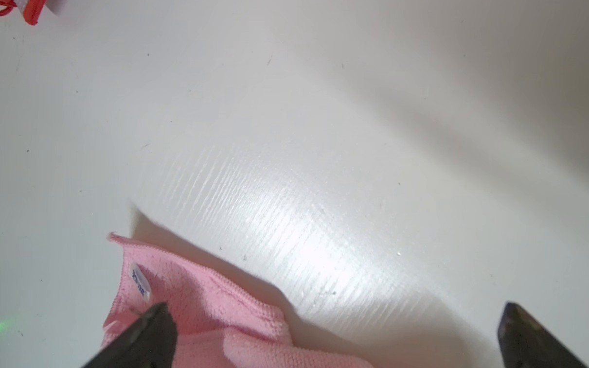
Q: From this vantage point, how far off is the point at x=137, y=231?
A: Approx. 23.7 cm.
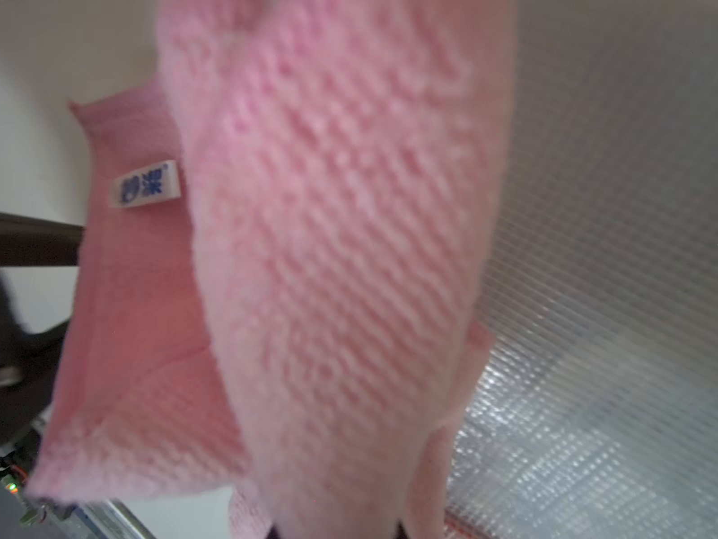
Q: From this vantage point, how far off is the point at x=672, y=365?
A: Approx. 9.3 cm.
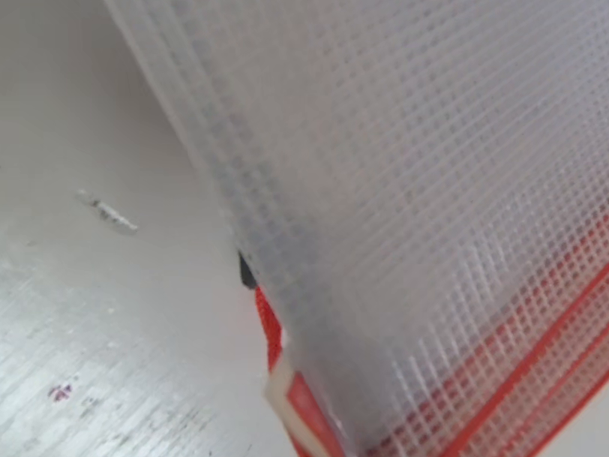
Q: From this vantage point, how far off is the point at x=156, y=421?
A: Approx. 13.5 cm.
